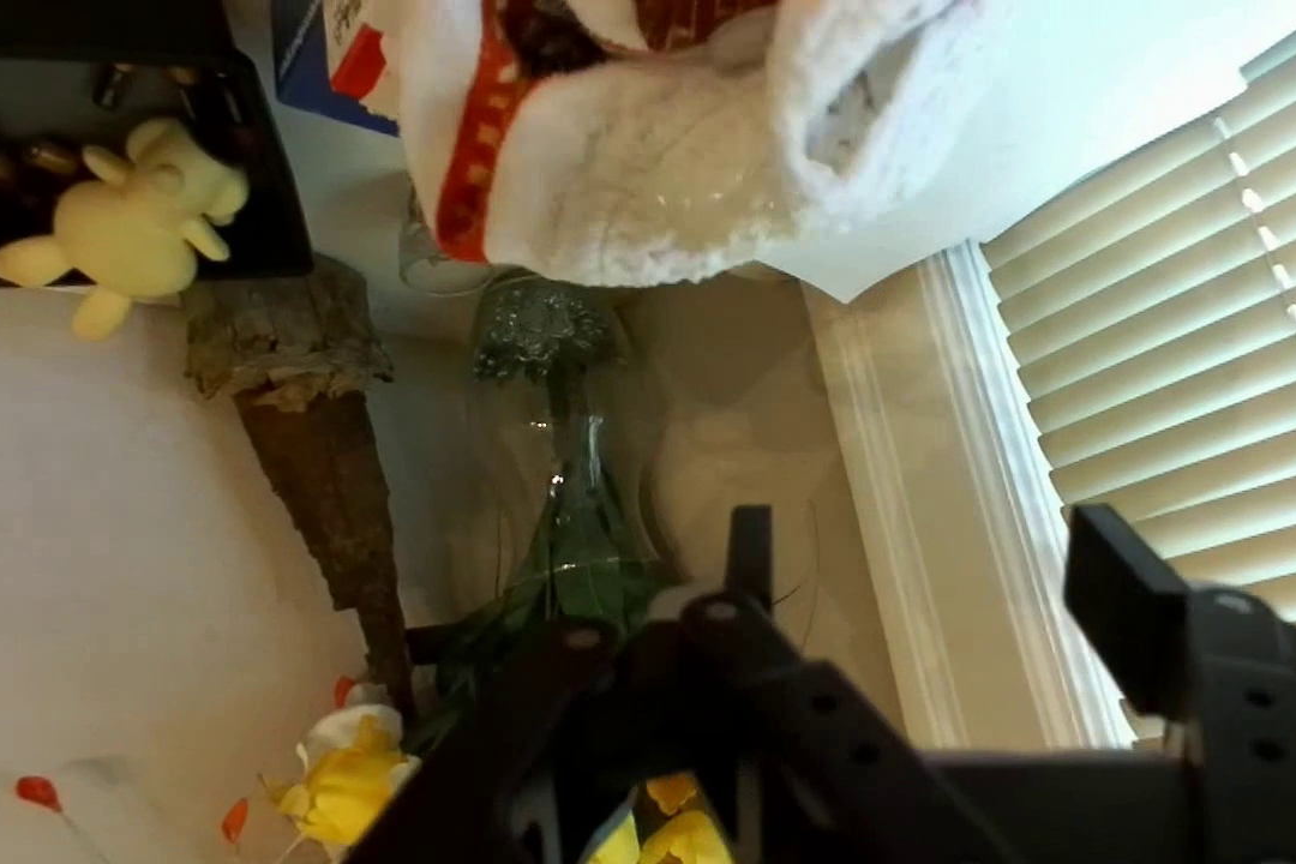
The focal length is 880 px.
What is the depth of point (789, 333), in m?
0.57
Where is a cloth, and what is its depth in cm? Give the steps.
Pixel: (642, 136)
Edges: (403, 142), (952, 142)
Size in pixels = 952 - 403 = 549 px
Physical size ≈ 17.6 cm
Distance from the camera = focal length × physical size / size in pixels = 880 × 17.6 / 549 = 28.2 cm
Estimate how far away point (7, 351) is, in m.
0.49
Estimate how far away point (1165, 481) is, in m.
0.41
